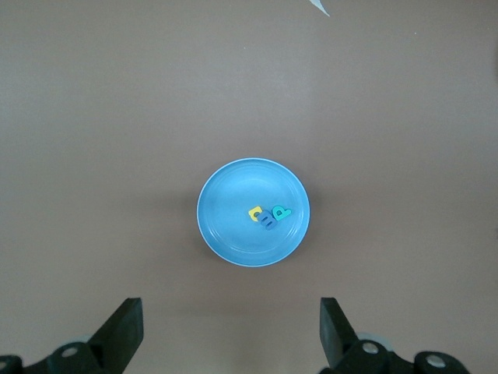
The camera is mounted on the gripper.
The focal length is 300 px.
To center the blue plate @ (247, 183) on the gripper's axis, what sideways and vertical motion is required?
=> Move 0.3 centimetres to the right and 4.1 centimetres up.
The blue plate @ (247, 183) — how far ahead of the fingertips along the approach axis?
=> About 37.9 centimetres, forward only.
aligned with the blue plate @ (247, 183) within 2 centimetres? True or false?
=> False.
